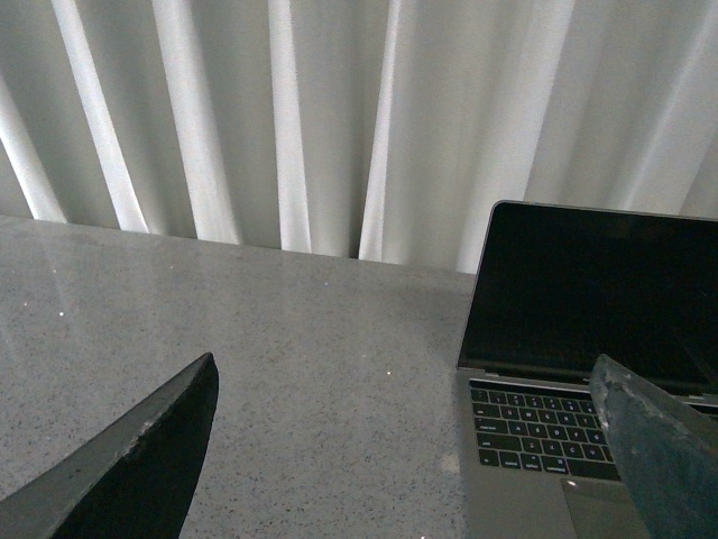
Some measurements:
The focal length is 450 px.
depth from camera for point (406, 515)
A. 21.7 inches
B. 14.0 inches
B.
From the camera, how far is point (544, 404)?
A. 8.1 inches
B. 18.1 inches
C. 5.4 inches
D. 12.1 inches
B.
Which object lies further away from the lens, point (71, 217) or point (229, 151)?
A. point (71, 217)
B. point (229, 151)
A.
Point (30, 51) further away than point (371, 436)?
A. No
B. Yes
B.
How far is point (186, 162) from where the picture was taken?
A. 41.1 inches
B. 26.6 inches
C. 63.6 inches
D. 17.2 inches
B.
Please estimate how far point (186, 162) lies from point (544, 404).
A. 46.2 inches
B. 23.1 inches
B.
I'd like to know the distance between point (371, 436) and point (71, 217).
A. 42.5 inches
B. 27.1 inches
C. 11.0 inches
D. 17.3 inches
B.
